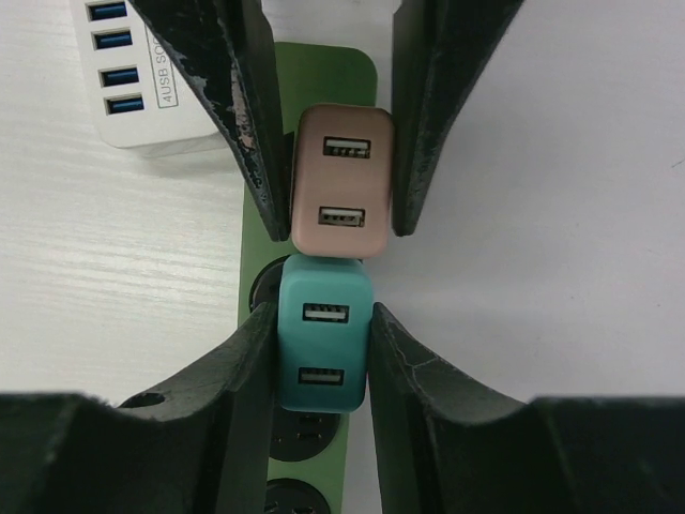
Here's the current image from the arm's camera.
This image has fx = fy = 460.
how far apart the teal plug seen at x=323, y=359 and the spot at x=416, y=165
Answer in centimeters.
5.7cm
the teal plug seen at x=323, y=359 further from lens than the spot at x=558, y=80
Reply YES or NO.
NO
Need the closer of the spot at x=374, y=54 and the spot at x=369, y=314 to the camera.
the spot at x=369, y=314
